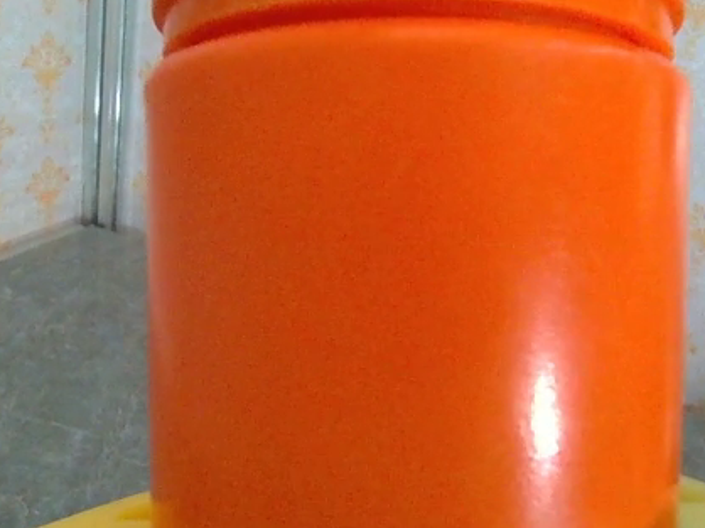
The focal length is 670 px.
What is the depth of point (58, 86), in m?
0.654
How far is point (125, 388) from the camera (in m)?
0.463
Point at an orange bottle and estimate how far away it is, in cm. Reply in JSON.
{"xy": [417, 93], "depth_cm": 4.8}
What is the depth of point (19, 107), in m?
0.616
